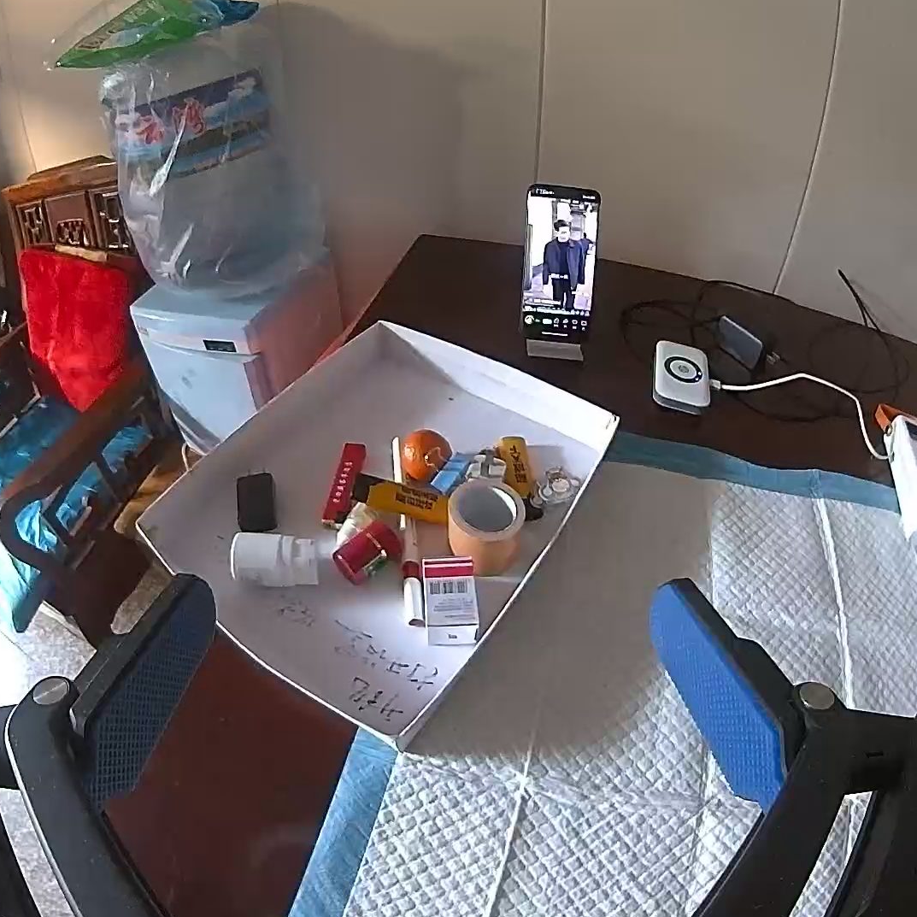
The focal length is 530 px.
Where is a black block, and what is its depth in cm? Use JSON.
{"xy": [257, 501], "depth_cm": 38.8}
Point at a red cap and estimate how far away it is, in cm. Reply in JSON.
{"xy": [367, 552], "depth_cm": 34.8}
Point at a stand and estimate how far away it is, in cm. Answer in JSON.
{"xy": [554, 349], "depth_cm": 52.0}
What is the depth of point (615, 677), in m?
0.304
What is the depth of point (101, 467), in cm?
82.7
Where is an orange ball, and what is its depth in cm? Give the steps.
Location: (424, 454)
Opposite edges: (404, 473), (439, 434)
Apparent size = sqrt((439 - 404)^2 + (473 - 434)^2) = 52 px
Physical size ≈ 4.1 cm
Distance from the camera = focal length * physical size / apparent size = 530 * 4.1 / 52 = 41.8 cm
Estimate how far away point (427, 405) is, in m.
0.484
